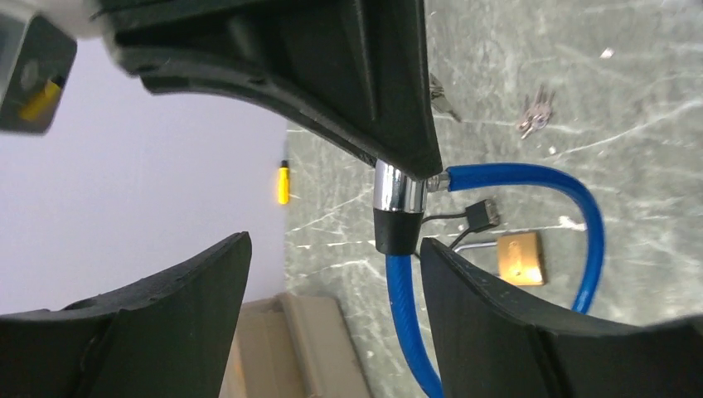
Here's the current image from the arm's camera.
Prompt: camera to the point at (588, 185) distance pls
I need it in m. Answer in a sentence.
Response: The point at (588, 185) lies at roughly 0.362 m from the camera.

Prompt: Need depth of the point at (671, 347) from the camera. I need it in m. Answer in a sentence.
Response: The range from the camera to the point at (671, 347) is 0.038 m.

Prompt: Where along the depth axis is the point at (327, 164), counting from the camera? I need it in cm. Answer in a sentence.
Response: Looking through the camera, the point at (327, 164) is about 71.1 cm away.

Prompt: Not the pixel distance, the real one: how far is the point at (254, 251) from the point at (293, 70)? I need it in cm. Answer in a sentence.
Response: In the real scene, the point at (254, 251) and the point at (293, 70) are separated by 68.0 cm, point to point.

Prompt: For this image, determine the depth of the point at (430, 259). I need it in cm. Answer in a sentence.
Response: In camera coordinates, the point at (430, 259) has a depth of 13.2 cm.

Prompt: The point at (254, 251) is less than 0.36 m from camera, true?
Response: Nope

